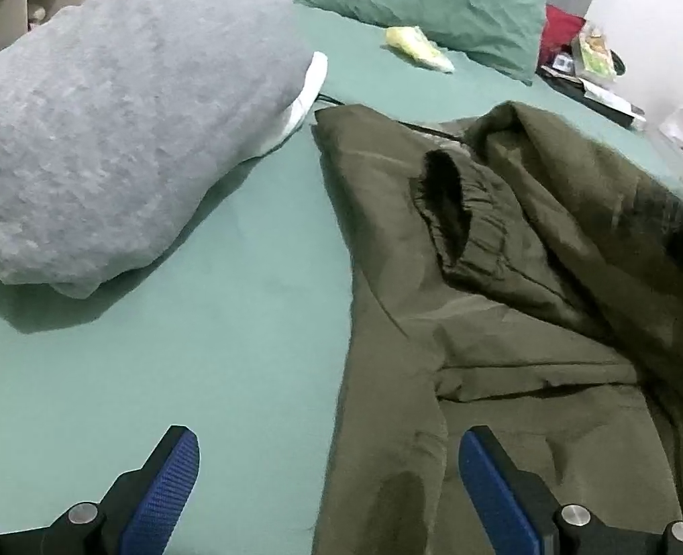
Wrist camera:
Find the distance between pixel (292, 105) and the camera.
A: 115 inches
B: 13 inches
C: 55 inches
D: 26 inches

B: 13 inches

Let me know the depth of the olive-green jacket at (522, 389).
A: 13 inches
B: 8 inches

B: 8 inches

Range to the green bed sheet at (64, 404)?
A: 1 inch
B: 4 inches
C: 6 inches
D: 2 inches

C: 6 inches

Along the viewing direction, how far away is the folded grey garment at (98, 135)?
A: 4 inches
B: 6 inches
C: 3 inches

B: 6 inches

